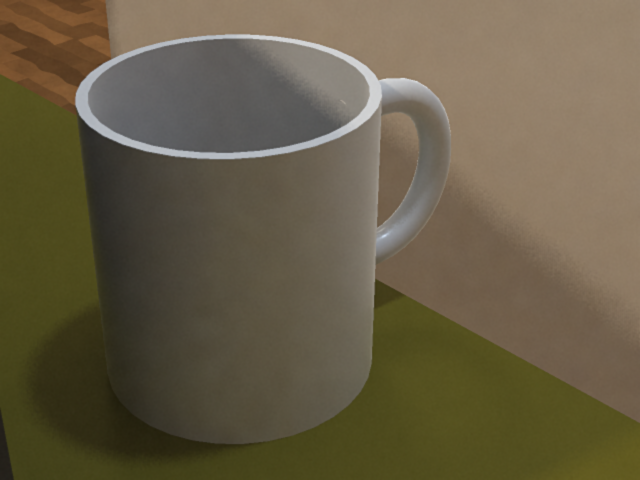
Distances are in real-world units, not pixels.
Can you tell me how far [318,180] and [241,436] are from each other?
7.6 centimetres

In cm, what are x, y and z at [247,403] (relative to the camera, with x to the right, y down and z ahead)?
(-1.9, 4.2, 28.2)

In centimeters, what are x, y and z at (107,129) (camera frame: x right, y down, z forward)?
(-5.0, -2.6, 25.8)

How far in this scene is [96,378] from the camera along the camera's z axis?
0.312 meters

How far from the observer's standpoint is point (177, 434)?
0.291 m

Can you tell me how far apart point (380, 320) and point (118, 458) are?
9.4 cm

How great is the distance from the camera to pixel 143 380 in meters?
0.288

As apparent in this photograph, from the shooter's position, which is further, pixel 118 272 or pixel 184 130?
pixel 184 130

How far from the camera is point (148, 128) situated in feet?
1.019

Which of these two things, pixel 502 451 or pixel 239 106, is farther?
pixel 239 106

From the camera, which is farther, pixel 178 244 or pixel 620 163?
pixel 620 163

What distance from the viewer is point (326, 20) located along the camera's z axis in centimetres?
66.3

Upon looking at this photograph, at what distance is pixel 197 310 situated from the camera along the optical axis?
267 mm

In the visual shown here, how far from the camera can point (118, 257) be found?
272 millimetres

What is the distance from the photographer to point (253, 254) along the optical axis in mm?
259

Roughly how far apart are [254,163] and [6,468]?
3.57 inches

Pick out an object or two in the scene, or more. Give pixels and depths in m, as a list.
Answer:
- mug [244,235]: 0.256 m

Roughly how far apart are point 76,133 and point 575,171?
0.261 meters
